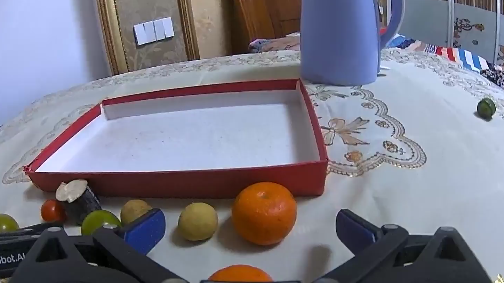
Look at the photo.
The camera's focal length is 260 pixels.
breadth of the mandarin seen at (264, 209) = 0.042 meters.
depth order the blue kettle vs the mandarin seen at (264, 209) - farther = The blue kettle.
